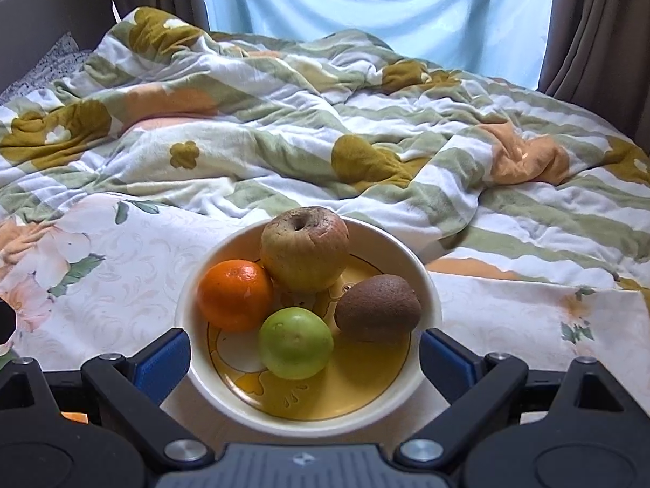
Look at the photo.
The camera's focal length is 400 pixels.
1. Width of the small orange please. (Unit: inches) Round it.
~2 inches.
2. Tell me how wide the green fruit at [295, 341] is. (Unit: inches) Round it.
~2 inches.
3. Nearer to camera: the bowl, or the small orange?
The small orange.
